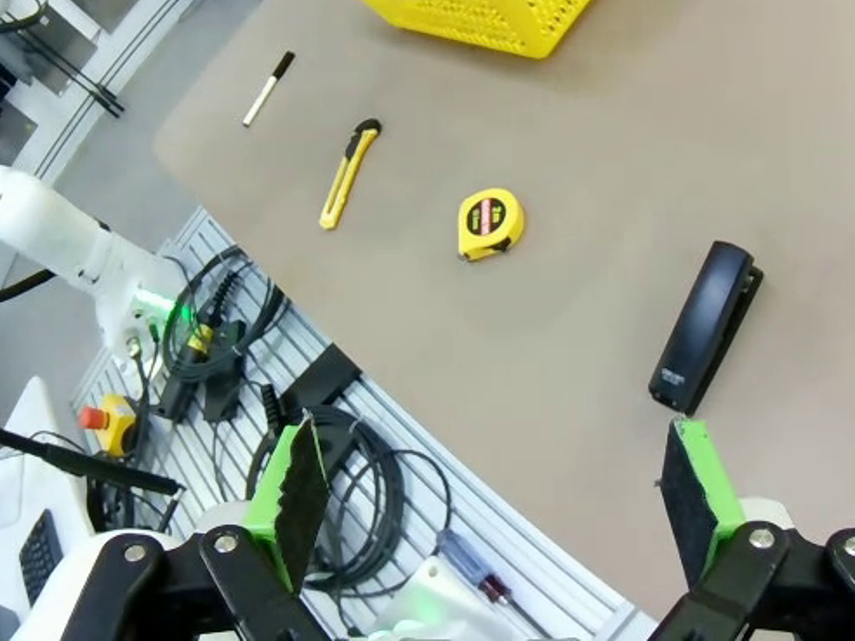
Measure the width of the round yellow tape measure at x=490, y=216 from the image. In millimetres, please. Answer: approximately 59 mm
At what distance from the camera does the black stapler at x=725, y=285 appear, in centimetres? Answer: approximately 39.0 cm
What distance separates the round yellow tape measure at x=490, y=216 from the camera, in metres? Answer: approximately 0.549 m
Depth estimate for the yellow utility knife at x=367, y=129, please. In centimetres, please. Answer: approximately 71.0 cm
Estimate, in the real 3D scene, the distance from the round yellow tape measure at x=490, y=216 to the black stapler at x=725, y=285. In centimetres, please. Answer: approximately 22.6 cm
